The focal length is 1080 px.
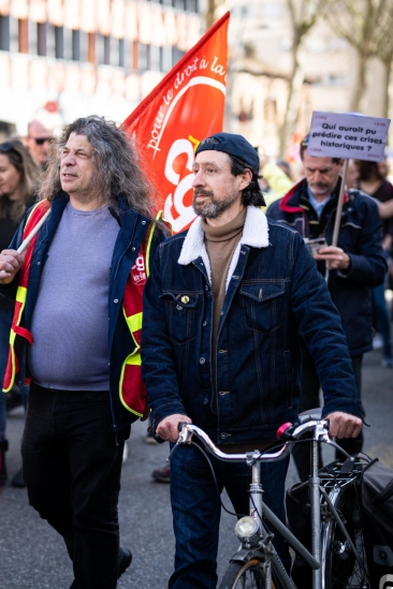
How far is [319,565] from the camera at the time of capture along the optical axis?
12.5ft

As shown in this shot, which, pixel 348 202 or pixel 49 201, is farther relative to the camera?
pixel 348 202

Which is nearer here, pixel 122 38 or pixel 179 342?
pixel 179 342

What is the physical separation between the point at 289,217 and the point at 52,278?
1.80 meters

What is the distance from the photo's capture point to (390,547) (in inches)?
162

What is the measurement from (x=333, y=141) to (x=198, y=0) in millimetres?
44880

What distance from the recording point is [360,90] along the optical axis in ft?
129

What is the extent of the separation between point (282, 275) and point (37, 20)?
38.0 meters

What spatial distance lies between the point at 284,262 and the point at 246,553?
3.65ft

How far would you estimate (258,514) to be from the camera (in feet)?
11.4

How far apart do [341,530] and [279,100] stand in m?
66.3

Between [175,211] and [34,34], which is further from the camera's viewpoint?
[34,34]

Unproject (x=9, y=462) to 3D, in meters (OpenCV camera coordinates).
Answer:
(-1.26, 1.13, 7.19)

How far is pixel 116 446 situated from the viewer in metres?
4.40

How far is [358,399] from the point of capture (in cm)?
375

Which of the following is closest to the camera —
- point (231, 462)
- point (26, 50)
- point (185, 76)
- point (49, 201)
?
point (231, 462)

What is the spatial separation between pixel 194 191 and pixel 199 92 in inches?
72.1

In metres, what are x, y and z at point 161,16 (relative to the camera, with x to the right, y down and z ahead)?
(-1.51, -12.00, 46.49)

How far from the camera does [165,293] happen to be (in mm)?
3949

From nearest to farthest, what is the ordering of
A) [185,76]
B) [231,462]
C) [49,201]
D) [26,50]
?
[231,462]
[49,201]
[185,76]
[26,50]

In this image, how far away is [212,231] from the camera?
395 cm

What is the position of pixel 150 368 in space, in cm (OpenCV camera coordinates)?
(-17, 27, 389)

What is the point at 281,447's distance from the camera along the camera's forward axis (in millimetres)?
3709
